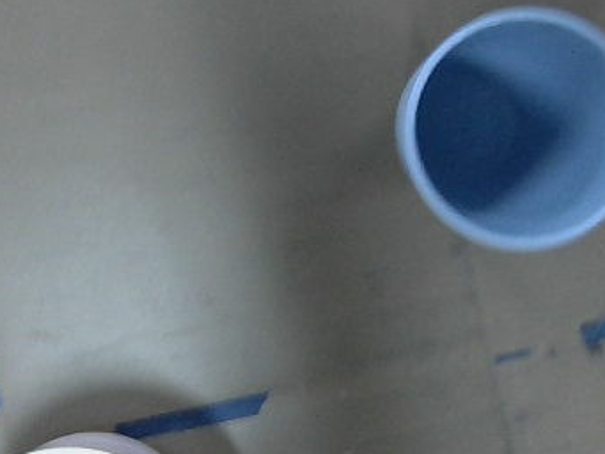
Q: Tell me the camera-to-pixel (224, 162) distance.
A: I'd say 37.5 cm.
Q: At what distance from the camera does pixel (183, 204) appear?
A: Somewhere near 37.8 cm.
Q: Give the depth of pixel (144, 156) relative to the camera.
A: Maybe 37.5 cm.
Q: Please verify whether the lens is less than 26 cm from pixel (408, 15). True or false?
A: False
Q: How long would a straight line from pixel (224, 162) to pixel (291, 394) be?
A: Best guess: 11.4 cm.
